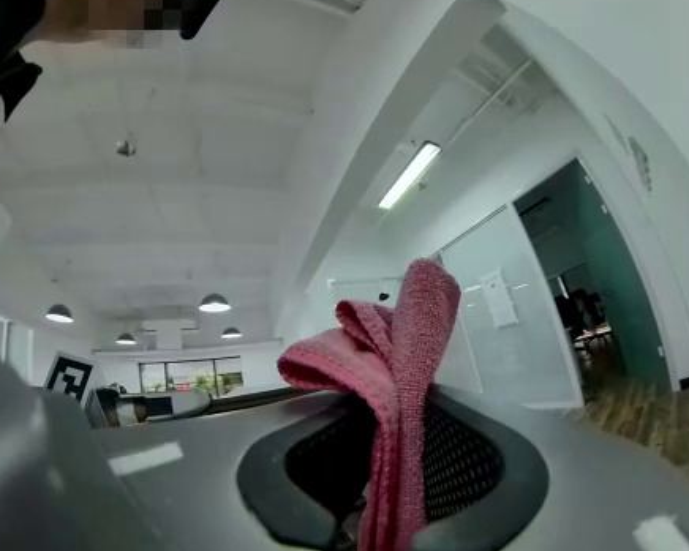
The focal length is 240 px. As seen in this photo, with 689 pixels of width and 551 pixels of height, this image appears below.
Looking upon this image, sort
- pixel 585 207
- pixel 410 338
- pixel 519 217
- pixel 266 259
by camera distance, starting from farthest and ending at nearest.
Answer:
pixel 266 259
pixel 519 217
pixel 585 207
pixel 410 338

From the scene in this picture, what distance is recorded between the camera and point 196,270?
4.791 m

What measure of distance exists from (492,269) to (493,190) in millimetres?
912

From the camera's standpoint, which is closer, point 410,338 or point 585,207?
point 410,338

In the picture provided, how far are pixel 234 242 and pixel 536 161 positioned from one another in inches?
184.83

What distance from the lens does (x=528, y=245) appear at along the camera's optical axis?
1.856 metres

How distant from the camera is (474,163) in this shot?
94.68 inches

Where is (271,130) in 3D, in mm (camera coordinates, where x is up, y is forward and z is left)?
(1620, 2486, 894)

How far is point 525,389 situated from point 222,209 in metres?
4.636

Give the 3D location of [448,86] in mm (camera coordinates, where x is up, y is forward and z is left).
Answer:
(1889, 1796, -915)

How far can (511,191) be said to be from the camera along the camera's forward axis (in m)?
1.999

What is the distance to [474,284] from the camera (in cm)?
253.3

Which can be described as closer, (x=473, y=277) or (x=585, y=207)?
(x=585, y=207)

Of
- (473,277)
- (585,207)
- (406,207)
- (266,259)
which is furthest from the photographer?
(266,259)

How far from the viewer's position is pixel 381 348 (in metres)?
0.098

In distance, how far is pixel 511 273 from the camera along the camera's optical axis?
2.064 meters

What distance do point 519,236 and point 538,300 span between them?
695mm

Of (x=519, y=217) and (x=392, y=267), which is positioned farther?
(x=392, y=267)

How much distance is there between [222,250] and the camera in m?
4.322

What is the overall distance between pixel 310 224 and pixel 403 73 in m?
1.458

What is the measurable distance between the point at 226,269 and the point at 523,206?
17.325 feet

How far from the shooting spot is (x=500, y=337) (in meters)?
2.203

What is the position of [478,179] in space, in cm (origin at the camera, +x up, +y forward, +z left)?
(117.3, 239.2, -154.3)
